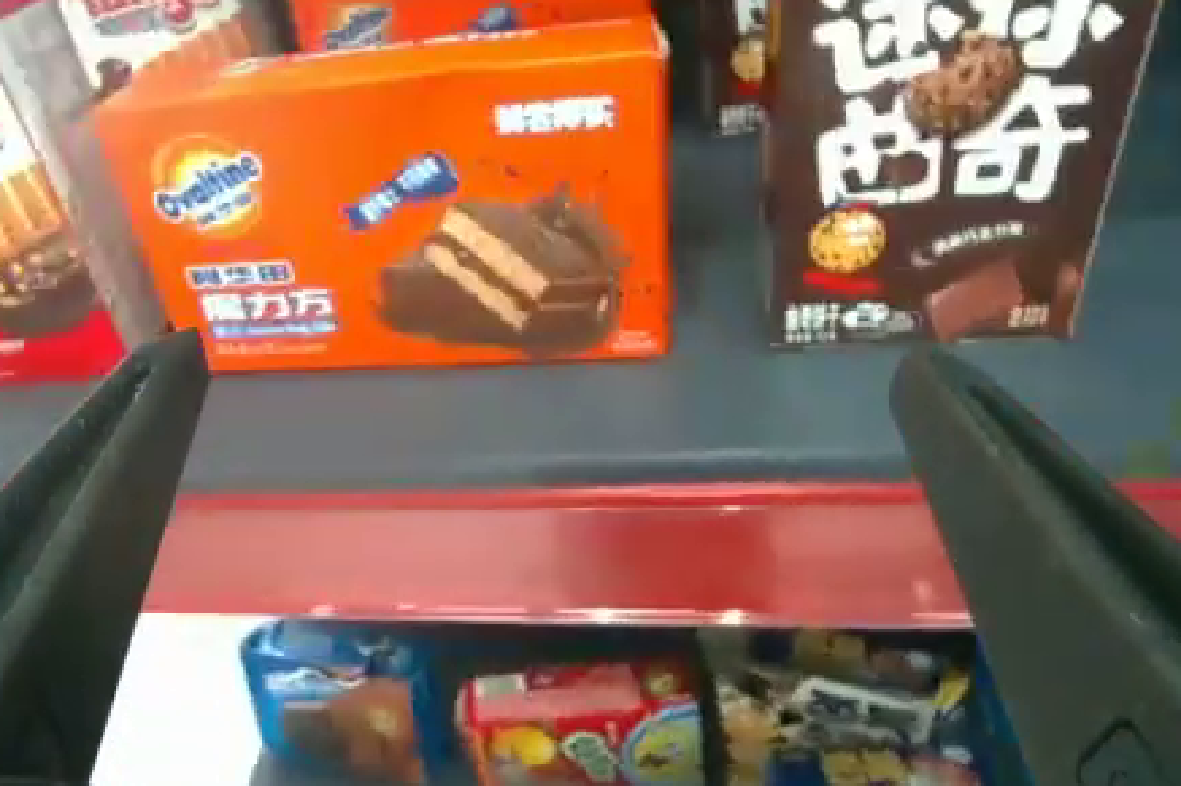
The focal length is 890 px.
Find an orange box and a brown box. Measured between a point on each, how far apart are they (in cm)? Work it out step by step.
Orange box: at (398, 195), depth ≈ 27.1 cm
Brown box: at (968, 28), depth ≈ 22.7 cm
Difference in the image plane ≈ 15.4 cm
Depth difference = 27.1 - 22.7 = 4.4 cm
Total distance = sqrt(difference in the image plane^2 + depth difference^2) = sqrt(15.4^2 + 4.4^2) = 16.0 cm
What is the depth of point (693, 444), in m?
0.26
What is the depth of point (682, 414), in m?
0.27
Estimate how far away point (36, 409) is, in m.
0.32
